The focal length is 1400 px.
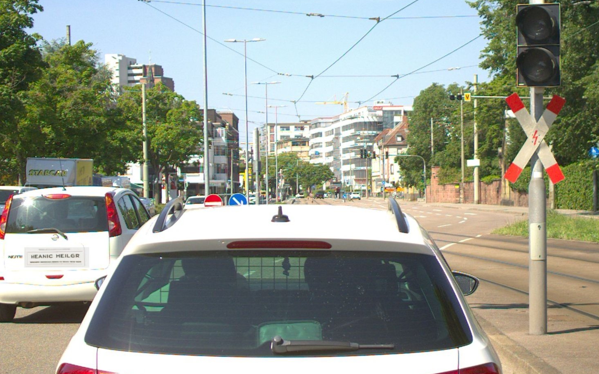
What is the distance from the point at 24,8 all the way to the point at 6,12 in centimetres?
77

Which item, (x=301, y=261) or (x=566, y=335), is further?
(x=566, y=335)

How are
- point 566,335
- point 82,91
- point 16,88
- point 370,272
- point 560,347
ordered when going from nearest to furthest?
1. point 370,272
2. point 560,347
3. point 566,335
4. point 16,88
5. point 82,91

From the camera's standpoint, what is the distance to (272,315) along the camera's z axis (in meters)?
4.50

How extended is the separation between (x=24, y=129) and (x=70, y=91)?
9.74 metres

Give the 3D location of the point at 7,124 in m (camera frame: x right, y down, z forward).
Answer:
(-11.44, -2.43, 55.07)

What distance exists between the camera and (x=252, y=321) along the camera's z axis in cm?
447

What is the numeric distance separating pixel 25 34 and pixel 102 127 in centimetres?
1868

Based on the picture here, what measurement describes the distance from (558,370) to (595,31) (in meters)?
49.0

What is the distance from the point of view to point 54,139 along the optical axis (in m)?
64.0

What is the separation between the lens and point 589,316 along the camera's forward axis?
14.6 m

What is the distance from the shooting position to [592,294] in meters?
17.6

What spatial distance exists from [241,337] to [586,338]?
8.60m

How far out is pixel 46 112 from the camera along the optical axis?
64746 millimetres

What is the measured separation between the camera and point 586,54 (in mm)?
57718

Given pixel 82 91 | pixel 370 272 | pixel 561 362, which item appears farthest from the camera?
pixel 82 91

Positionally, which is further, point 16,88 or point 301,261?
point 16,88

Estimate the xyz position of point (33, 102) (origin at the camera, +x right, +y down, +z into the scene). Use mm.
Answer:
(-10244, -3244, 54253)

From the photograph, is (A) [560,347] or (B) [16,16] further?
(B) [16,16]

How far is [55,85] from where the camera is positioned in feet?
209

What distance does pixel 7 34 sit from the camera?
5462cm

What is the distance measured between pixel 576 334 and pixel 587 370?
8.67 feet

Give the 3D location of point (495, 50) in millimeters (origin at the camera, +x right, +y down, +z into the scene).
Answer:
(8336, -5775, 59658)
